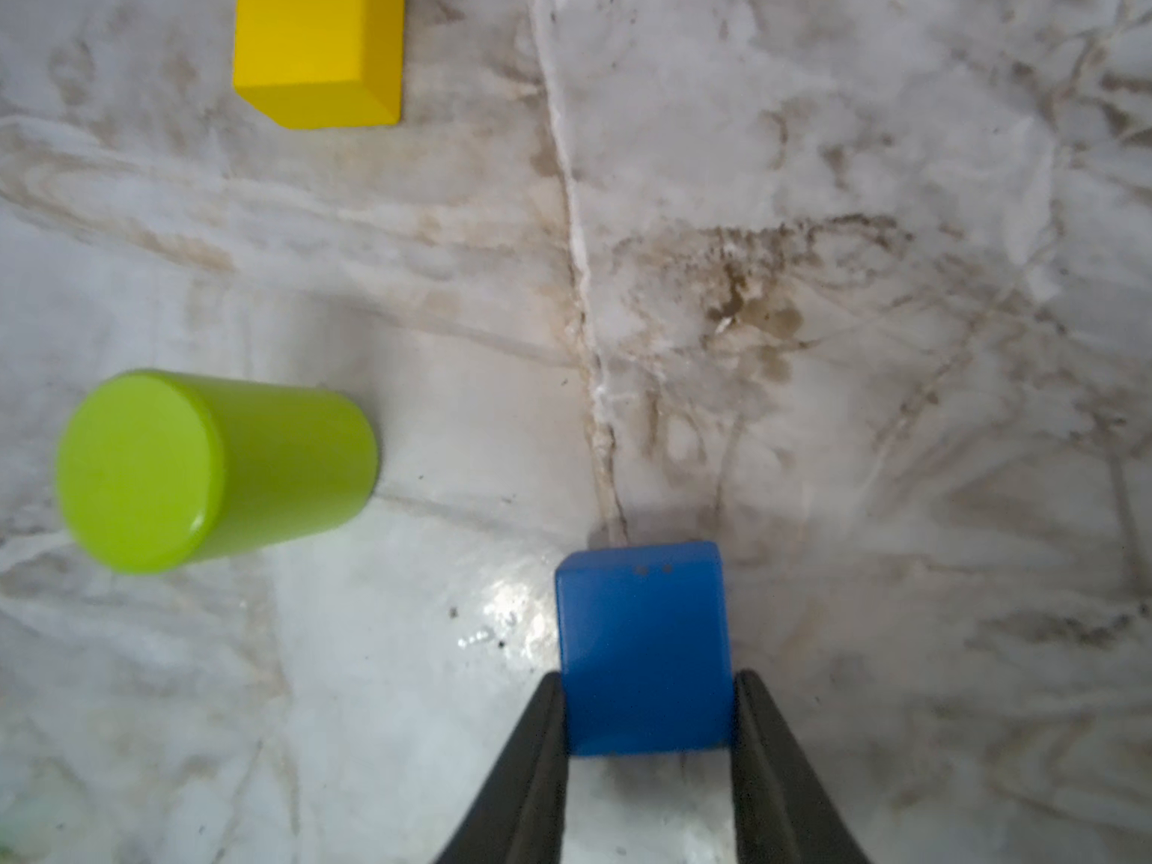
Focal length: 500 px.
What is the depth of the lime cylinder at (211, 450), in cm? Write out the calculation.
Actual size ~ 2.8 cm
Edges: (194, 375), (236, 552)
Size in pixels = sqrt((236 - 194)**2 + (552 - 375)**2) = 182 px
Depth = focal length * actual size / size in pixels = 500 * 2.8 / 182 = 7.7 cm
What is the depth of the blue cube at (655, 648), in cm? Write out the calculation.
Actual size ~ 2.9 cm
Edges: (561, 657), (728, 642)
Size in pixels = sqrt((728 - 561)**2 + (657 - 642)**2) = 168 px
Depth = focal length * actual size / size in pixels = 500 * 2.9 / 168 = 8.6 cm
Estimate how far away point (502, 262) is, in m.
0.112
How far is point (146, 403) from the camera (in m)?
0.078
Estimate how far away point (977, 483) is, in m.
0.099
